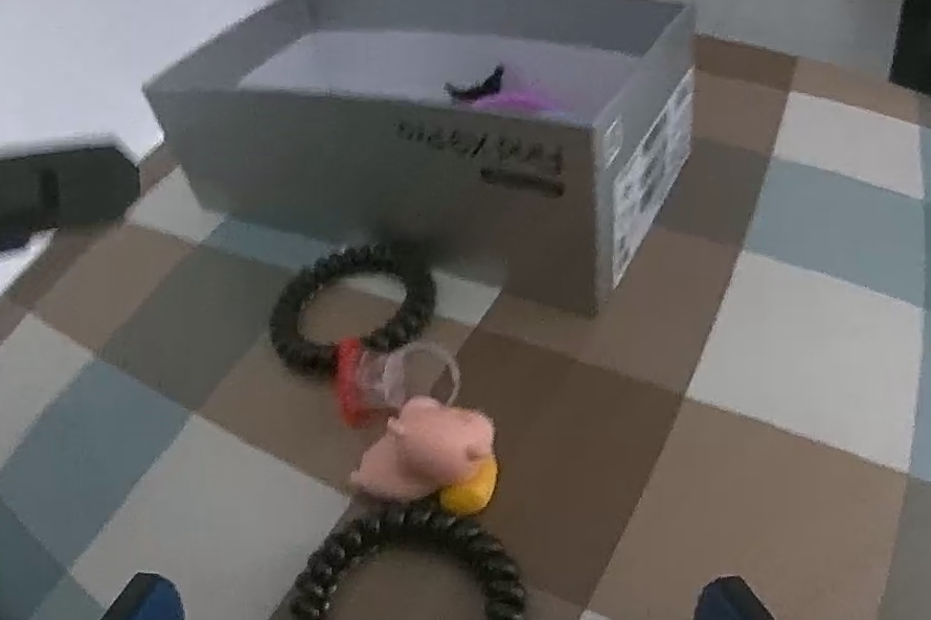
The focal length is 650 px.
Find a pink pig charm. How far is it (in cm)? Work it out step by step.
Location: (433, 446)
Edge pixels: (392, 501), (462, 409)
Span in the image = √((462 − 392)² + (501 − 409)²) = 116 px
Actual span ≈ 2.7 cm
Depth = focal length × actual span ÷ span in the image = 650 × 2.7 ÷ 116 = 15.1 cm
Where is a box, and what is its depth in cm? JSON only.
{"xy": [317, 121], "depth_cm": 17.5}
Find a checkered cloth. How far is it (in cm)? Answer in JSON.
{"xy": [845, 385], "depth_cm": 14.8}
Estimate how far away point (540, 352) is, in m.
0.176
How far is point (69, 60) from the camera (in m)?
0.806
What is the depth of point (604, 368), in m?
0.169
